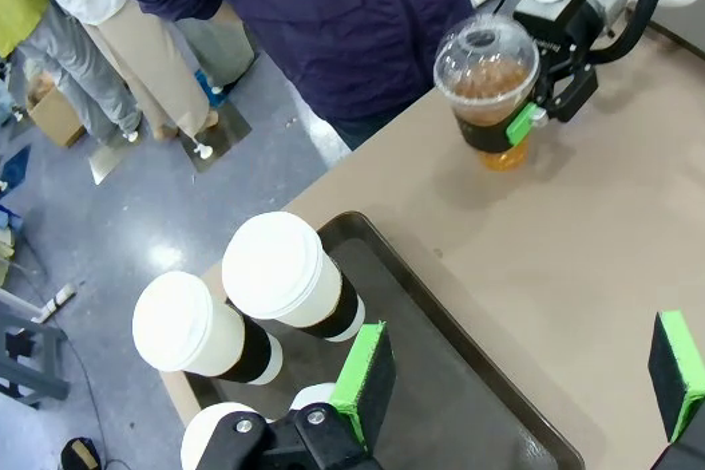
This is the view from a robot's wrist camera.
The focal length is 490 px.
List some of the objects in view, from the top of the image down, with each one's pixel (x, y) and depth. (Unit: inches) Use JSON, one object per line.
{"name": "cardboard box", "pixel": [54, 114], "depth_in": 81.5}
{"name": "white paper cup", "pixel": [276, 265], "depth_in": 14.6}
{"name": "white paper cup", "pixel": [177, 326], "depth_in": 14.1}

